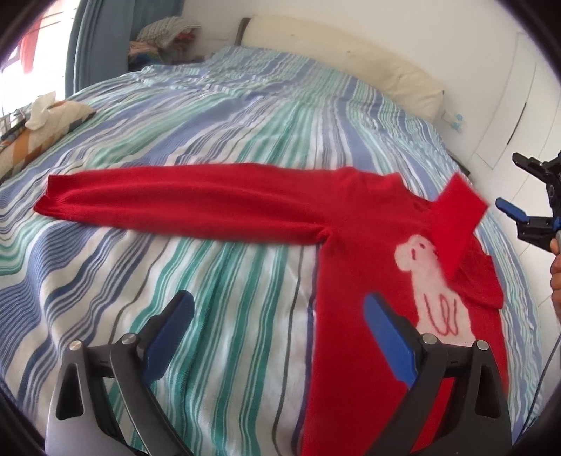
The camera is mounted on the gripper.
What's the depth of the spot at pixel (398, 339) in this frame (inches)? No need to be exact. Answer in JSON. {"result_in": 3}
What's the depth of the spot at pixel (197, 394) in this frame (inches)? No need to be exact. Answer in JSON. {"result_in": 4}
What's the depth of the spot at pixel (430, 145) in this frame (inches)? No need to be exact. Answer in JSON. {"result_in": 36}
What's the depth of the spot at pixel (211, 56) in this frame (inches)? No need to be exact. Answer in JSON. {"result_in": 43}
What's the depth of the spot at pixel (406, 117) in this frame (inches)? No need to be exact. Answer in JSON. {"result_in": 43}
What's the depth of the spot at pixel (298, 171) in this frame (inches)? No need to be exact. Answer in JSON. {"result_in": 11}
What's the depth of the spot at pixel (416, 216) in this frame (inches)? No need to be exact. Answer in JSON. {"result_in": 11}
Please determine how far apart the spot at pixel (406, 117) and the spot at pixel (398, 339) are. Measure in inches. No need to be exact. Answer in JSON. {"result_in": 60}
